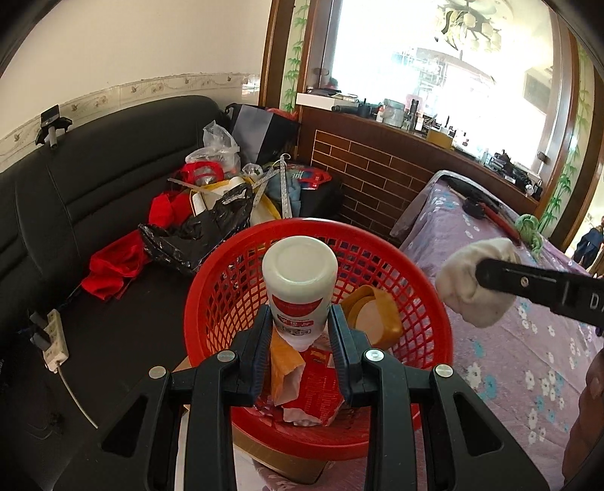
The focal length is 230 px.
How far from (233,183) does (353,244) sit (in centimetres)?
62.9

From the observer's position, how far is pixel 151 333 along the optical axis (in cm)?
46.7

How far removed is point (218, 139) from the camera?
0.787 meters

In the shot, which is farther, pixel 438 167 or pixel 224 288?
pixel 438 167

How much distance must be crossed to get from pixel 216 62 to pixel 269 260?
141.5cm

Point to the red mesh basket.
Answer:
(426, 302)

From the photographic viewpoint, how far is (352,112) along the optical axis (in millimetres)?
873

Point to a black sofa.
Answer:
(68, 226)

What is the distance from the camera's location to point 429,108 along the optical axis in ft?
2.509

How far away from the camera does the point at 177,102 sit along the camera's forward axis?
0.760 m

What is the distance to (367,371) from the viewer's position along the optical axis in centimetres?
7.3

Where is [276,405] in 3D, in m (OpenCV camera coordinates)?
(-0.023, 0.150, 0.190)

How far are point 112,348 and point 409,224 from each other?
948 millimetres

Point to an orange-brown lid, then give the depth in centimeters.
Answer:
(373, 317), 19.8 centimeters

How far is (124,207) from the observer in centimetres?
64.1

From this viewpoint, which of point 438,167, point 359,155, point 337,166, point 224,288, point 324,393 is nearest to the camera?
point 224,288

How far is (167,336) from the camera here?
0.474m

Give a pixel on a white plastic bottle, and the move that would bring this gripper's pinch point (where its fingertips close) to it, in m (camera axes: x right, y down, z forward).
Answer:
(299,281), offset (0.000, -0.024, -0.046)

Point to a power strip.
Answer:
(55,340)

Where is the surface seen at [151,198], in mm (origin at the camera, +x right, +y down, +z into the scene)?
(-558, -199, 723)

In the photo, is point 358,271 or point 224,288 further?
point 358,271

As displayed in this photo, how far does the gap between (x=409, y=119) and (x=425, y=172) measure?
0.884 feet
